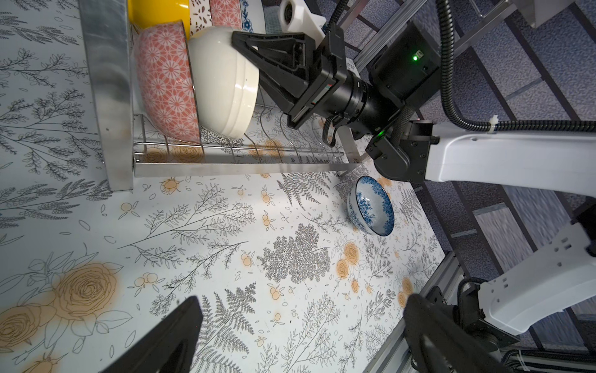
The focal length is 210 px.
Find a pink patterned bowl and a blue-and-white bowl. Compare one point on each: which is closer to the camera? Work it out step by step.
Pink patterned bowl: at (164, 75), depth ≈ 17.9 cm
Blue-and-white bowl: at (371, 214), depth ≈ 46.4 cm
Compare the depths: 17.9 < 46.4
Closer: pink patterned bowl
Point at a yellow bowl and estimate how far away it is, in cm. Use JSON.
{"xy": [150, 13], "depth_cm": 22.8}
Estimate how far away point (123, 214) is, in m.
0.225
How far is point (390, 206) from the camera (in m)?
0.452
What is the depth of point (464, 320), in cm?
37.5
